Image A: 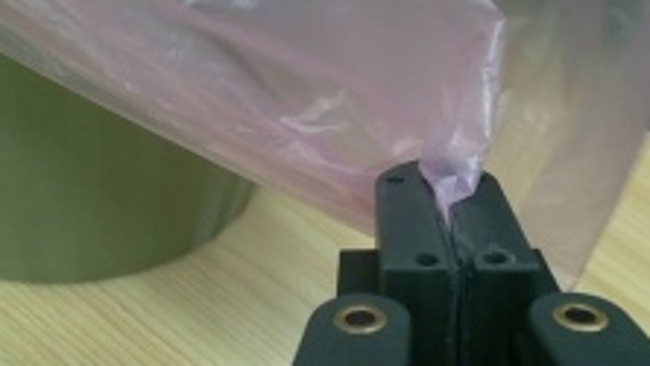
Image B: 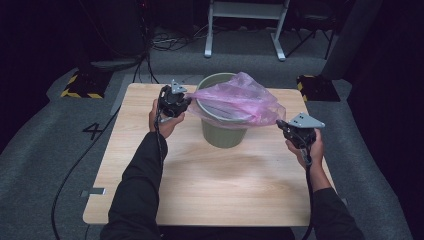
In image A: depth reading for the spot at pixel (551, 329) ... 0.07 meters
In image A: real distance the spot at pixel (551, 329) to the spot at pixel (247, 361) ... 0.18 meters
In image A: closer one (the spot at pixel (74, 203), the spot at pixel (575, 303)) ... the spot at pixel (575, 303)
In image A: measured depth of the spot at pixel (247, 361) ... 0.23 meters
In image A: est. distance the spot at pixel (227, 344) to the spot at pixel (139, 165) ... 0.08 meters
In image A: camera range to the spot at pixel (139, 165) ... 0.20 meters
